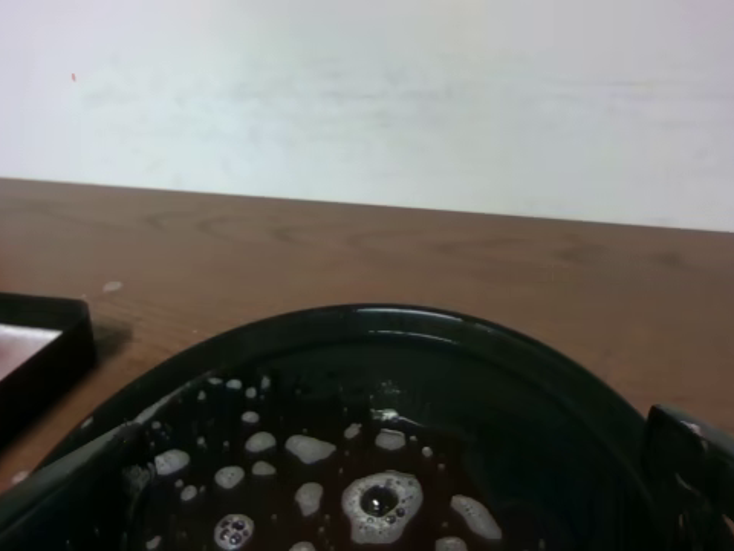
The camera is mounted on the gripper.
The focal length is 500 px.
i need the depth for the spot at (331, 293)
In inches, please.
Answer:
It's roughly 18.5 inches from the lens.
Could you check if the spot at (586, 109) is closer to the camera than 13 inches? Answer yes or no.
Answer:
no
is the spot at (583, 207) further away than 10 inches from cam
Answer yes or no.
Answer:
yes
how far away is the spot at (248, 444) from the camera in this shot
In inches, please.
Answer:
The spot at (248, 444) sits about 12.2 inches away.
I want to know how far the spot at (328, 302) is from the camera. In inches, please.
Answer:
Somewhere near 17.9 inches.
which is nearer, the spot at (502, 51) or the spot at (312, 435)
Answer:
Going with the spot at (312, 435).
